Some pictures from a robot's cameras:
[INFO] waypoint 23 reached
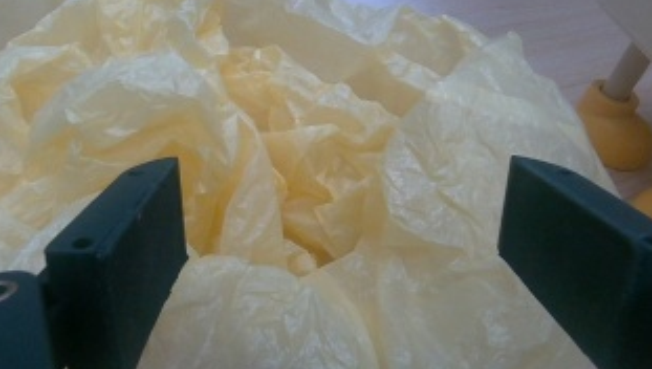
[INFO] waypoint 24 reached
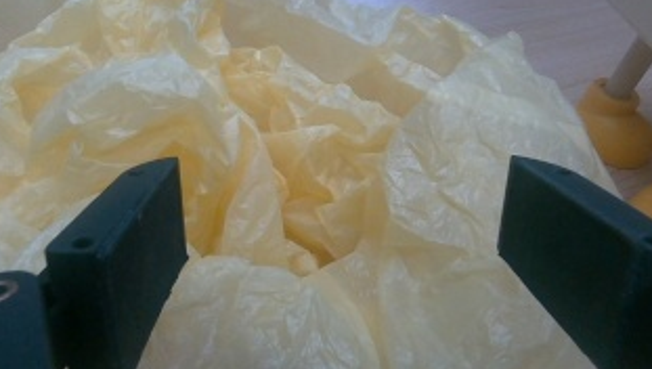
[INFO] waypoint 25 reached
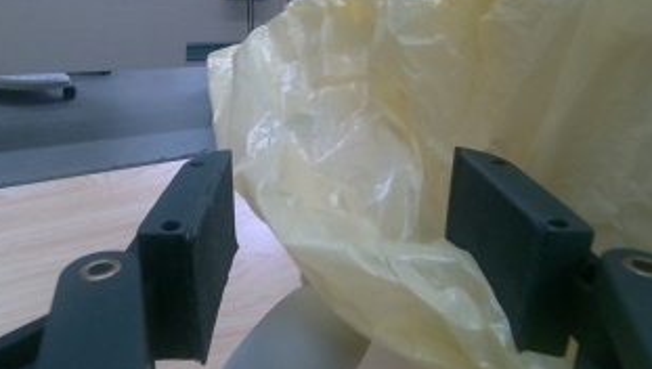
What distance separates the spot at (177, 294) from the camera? Roughly 73 millimetres.
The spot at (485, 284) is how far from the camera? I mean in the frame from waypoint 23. Roughly 128 millimetres.
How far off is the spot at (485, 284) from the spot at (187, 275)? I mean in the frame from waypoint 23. About 81 millimetres apart.
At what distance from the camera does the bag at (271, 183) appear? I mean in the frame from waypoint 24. About 162 millimetres from the camera.
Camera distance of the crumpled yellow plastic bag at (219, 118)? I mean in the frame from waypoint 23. It's roughly 147 millimetres from the lens.
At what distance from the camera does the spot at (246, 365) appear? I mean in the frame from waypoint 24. The camera is 112 millimetres from the spot at (246, 365).
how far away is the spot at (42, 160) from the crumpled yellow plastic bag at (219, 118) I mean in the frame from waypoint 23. Somewhere around 57 millimetres.
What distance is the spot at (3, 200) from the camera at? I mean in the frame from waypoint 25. It's roughly 414 millimetres from the lens.
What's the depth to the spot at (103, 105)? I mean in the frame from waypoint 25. I'd say 1835 millimetres.
